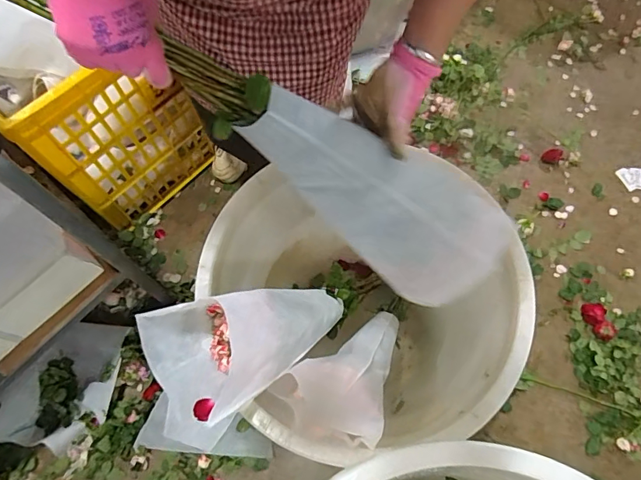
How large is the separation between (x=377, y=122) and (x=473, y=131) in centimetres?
90.0

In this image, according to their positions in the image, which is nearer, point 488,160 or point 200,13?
point 200,13

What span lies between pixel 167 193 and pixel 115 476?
2.318 feet

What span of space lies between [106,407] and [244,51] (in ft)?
2.816

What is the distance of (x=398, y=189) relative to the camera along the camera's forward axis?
526 millimetres

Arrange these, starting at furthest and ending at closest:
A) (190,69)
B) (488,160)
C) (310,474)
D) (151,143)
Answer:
(488,160), (151,143), (310,474), (190,69)

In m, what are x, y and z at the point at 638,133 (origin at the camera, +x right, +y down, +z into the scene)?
(0.938, -0.318, 1.329)

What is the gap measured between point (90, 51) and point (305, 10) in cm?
28.8

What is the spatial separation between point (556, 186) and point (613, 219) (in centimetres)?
16.5

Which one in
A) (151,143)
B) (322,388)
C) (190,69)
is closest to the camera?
(190,69)

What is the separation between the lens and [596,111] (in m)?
1.359

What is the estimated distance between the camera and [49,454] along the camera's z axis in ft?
3.392

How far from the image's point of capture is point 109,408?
105.3 centimetres

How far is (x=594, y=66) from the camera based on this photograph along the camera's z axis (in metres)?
1.438

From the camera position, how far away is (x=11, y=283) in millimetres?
777

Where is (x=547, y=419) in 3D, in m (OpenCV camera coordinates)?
(0.526, 0.414, 1.066)

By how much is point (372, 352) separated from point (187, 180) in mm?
791

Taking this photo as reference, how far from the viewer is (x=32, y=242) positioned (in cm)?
79.6

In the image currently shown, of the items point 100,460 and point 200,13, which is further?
point 100,460

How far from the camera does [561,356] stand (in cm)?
111.1

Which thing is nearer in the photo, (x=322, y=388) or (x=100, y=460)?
(x=322, y=388)

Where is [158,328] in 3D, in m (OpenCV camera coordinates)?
(-0.248, 0.134, 0.702)

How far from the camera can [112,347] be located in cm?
107.5
